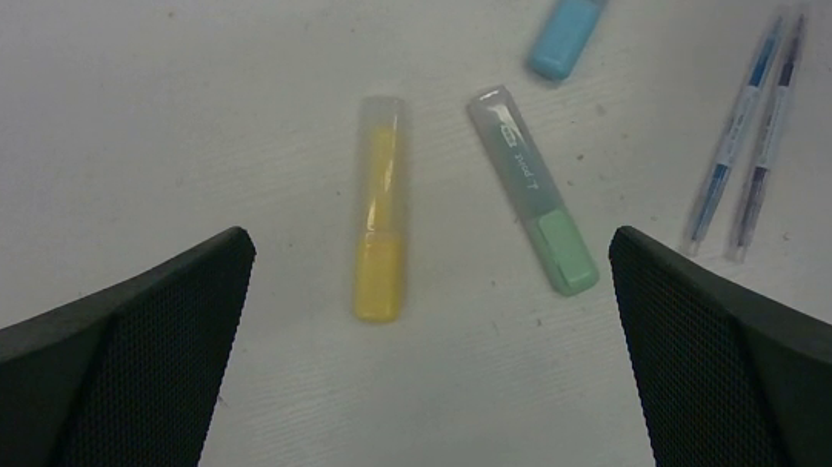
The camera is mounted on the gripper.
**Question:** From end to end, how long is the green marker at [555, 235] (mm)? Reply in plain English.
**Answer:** At full length, the green marker at [555, 235] measures close to 117mm.

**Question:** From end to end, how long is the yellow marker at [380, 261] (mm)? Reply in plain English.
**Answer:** At full length, the yellow marker at [380, 261] measures close to 119mm.

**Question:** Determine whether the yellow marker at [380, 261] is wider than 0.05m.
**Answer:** No.

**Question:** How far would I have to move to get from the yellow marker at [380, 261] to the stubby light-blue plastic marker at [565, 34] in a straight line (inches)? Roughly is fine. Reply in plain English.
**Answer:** The segment joining the yellow marker at [380, 261] and the stubby light-blue plastic marker at [565, 34] has a length of 6in.

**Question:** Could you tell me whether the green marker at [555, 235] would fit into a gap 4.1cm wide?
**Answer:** Yes.

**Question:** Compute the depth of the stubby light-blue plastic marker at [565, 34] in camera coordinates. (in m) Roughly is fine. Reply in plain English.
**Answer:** The distance between the lens and the stubby light-blue plastic marker at [565, 34] is 0.32m.

